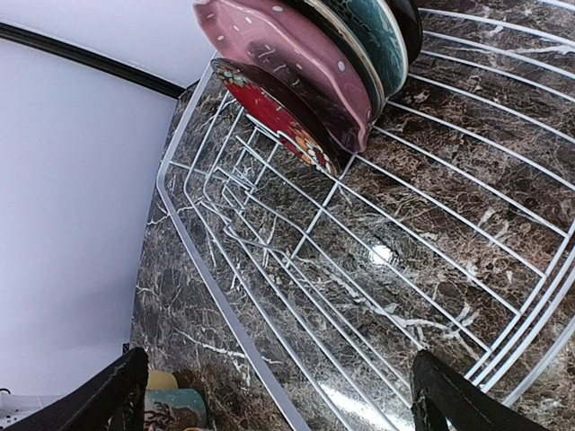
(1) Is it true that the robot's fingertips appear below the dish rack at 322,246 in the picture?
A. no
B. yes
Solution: B
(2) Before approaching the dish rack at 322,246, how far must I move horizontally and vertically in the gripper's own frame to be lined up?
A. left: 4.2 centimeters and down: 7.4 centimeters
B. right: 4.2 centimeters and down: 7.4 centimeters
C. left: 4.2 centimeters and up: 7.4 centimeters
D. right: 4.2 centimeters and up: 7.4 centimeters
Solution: B
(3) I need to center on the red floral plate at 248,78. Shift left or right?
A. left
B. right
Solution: A
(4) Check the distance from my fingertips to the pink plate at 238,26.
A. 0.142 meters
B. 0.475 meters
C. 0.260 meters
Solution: C
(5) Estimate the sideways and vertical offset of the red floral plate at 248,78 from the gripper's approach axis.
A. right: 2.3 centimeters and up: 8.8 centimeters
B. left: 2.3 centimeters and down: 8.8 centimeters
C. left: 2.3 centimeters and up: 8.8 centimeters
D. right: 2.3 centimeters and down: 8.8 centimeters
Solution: C
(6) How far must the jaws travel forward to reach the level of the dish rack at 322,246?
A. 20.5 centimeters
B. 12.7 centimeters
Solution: A
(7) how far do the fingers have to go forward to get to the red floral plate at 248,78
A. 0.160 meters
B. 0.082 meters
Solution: A
